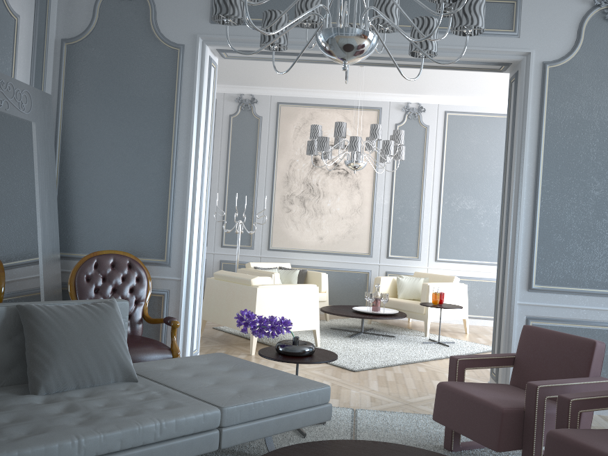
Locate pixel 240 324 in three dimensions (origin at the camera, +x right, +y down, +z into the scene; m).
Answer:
(-0.32, 0.49, 3.11)

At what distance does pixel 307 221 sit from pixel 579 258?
13.7ft

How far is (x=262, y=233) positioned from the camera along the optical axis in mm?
7662

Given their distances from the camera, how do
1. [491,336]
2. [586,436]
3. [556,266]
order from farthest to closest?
[491,336] > [556,266] > [586,436]

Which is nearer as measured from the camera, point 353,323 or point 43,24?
point 43,24

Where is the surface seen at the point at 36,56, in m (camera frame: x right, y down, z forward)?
(-1.66, -1.07, 3.89)

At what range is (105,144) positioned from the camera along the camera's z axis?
13.4ft

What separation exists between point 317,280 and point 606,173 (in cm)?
374

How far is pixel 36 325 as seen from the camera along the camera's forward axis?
235 centimetres

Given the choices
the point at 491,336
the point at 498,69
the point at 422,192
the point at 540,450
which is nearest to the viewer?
the point at 540,450

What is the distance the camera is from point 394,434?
10.3 feet

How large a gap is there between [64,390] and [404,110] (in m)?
5.93

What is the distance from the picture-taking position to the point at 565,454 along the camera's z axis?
7.04ft

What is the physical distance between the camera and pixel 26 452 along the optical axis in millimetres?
1768

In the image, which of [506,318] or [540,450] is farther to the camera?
[506,318]

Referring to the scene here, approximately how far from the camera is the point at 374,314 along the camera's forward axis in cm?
609

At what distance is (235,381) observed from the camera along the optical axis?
8.71ft

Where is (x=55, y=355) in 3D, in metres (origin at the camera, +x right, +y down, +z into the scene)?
(-0.93, 0.48, 2.33)

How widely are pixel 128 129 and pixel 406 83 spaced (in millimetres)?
3787

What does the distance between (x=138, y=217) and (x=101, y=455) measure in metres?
2.29

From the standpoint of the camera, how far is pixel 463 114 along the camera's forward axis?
7.43 meters

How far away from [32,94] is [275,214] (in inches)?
163

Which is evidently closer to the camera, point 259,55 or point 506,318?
point 506,318
